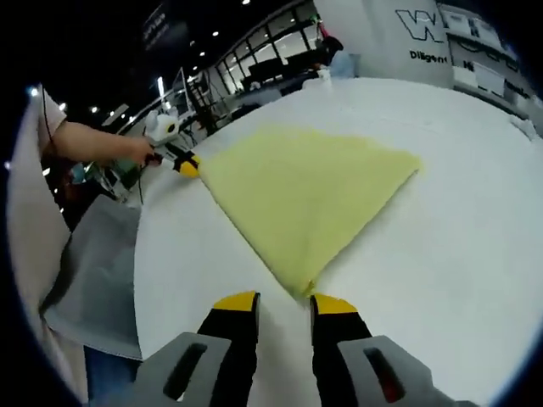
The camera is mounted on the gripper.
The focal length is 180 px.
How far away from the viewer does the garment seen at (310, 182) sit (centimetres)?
21.1 centimetres
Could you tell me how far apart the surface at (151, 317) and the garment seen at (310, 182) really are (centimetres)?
26.9 centimetres
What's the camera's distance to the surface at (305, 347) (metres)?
0.099 metres
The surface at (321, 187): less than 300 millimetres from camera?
Yep
